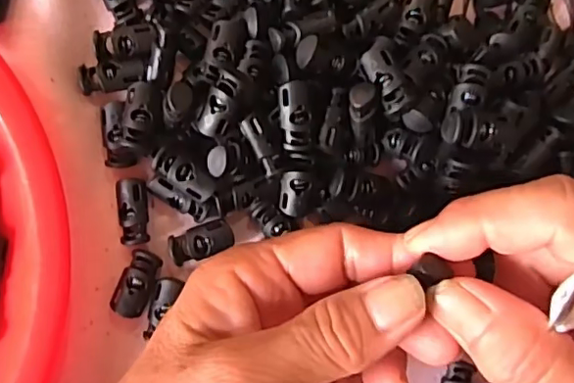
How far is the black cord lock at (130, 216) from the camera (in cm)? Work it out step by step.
Edges: (131, 177), (136, 246)
Real size ≈ 2.9 cm
Apparent size = √((136 - 131)² + (246 - 177)²) = 69 px
Focal length ≈ 550 px
Depth = focal length × real size / apparent size = 550 × 2.9 / 69 = 23.1 cm
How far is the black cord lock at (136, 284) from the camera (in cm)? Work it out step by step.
Edges: (151, 251), (122, 318)
Real size ≈ 3.0 cm
Apparent size = √((151 - 122)² + (318 - 251)²) = 73 px
Depth = focal length × real size / apparent size = 550 × 3.0 / 73 = 22.6 cm
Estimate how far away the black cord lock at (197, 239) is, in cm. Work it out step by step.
Edges: (170, 253), (232, 229)
Real size ≈ 2.8 cm
Apparent size = √((232 - 170)² + (253 - 229)²) = 66 px
Depth = focal length × real size / apparent size = 550 × 2.8 / 66 = 23.3 cm
